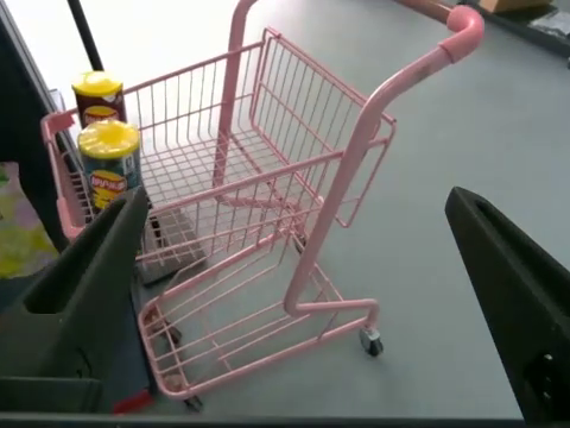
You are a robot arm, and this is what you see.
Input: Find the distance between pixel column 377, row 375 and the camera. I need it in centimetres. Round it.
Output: About 111 cm.
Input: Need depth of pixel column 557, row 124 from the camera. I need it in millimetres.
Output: About 1973 mm.
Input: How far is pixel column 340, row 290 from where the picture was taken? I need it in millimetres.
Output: About 1278 mm.
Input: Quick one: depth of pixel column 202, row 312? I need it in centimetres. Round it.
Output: About 119 cm.
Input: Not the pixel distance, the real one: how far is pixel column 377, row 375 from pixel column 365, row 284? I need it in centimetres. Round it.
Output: About 29 cm.
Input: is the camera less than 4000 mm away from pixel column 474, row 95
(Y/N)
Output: Y.
